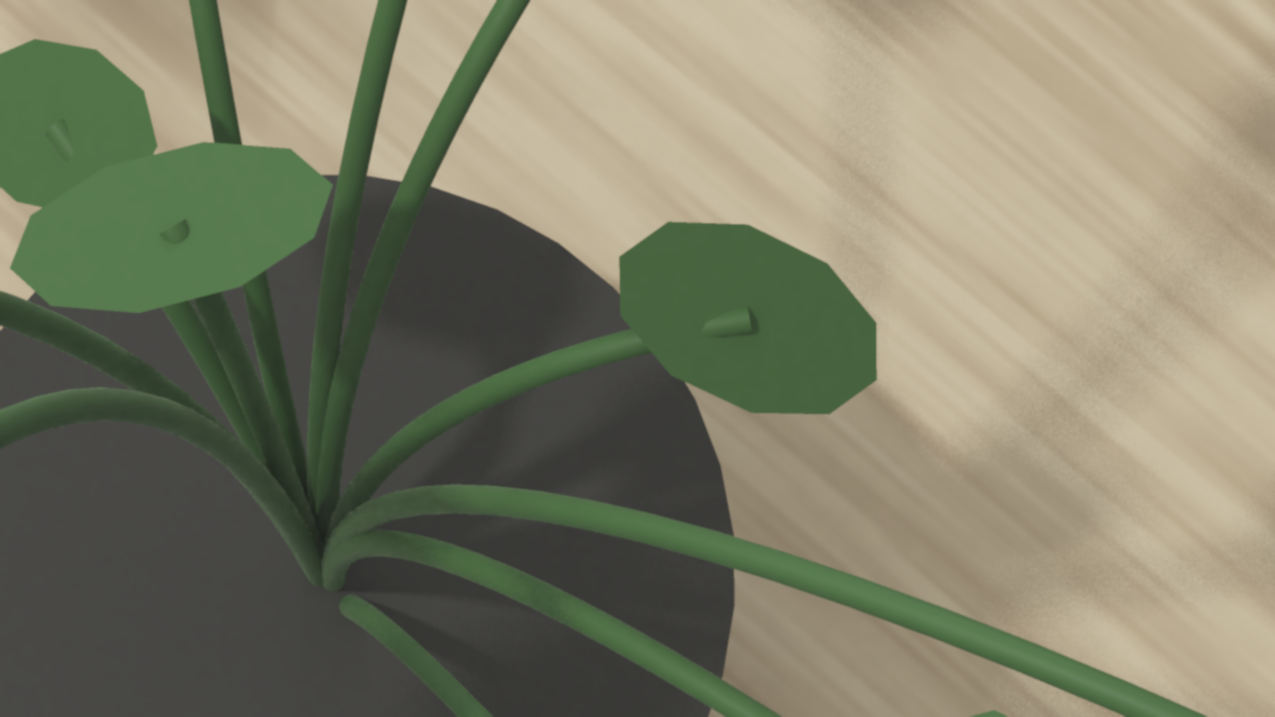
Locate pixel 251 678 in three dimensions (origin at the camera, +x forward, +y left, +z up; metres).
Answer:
(0.723, 0.064, -0.053)

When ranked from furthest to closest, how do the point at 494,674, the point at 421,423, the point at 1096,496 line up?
the point at 1096,496 → the point at 494,674 → the point at 421,423

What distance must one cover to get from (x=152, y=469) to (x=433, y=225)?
0.063 meters

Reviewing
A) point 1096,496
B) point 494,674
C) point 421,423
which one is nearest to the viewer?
point 421,423

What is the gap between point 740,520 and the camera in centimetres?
85.6

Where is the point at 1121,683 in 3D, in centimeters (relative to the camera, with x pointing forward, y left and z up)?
(51.3, -5.7, -3.8)

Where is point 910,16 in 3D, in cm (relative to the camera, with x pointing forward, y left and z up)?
(88.0, -5.5, 6.9)

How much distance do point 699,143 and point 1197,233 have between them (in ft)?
0.332

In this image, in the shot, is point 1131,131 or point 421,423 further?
point 1131,131

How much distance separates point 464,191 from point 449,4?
0.039m

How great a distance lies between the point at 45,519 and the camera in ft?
2.392

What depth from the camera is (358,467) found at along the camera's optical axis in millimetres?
731

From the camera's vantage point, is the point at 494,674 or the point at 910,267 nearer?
the point at 494,674

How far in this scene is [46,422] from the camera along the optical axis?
0.485 meters

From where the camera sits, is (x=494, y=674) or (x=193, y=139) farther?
(x=193, y=139)

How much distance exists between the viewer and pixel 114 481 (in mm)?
731

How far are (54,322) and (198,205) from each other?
0.139 feet

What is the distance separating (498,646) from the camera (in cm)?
72.4

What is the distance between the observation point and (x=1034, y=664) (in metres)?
0.516

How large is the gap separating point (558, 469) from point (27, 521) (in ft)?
0.293

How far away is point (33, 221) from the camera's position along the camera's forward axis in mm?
564

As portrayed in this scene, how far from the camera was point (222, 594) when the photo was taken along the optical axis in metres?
0.726

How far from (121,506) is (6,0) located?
18.4 centimetres
